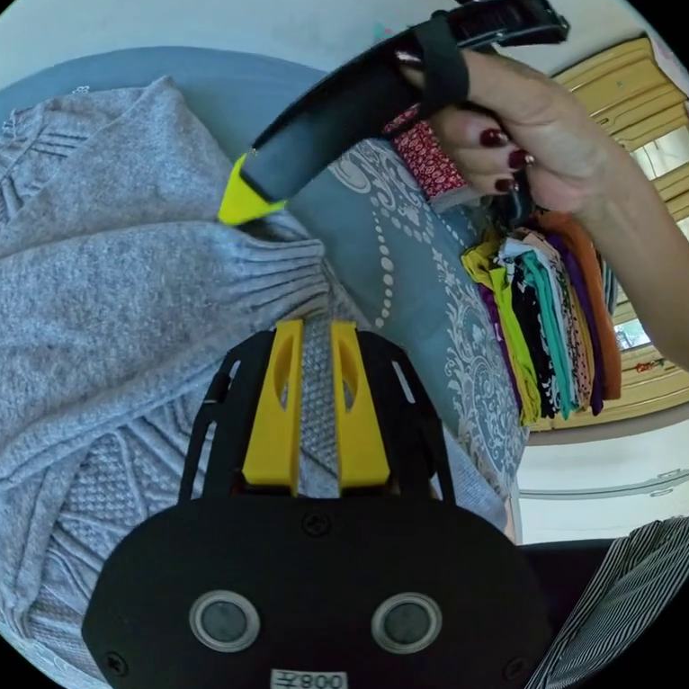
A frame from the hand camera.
Input: When you look at this picture and think about how far things are from the camera, which would you say is nearer, the point at (x=169, y=141) or the point at (x=462, y=308)?
Output: The point at (x=169, y=141).
Input: Depth estimate for the point at (x=237, y=454), please.
Output: 6.4 cm.
Input: Measure the point at (x=444, y=264) to the point at (x=523, y=308), straight line.
Output: 22.4 cm.
